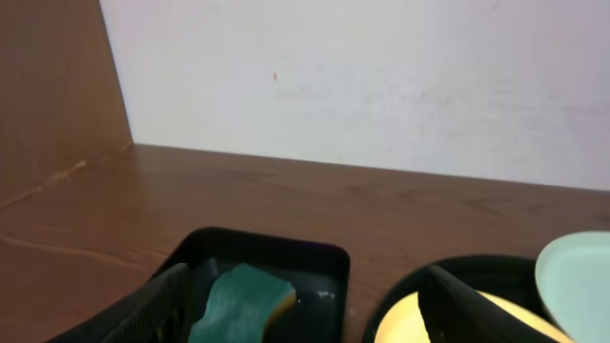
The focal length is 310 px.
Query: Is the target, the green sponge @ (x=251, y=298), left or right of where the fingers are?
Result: left
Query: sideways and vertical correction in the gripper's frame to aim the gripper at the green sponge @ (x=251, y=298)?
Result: left 5.2 cm, down 16.2 cm
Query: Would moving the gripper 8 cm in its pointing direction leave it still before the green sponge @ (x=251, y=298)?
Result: yes
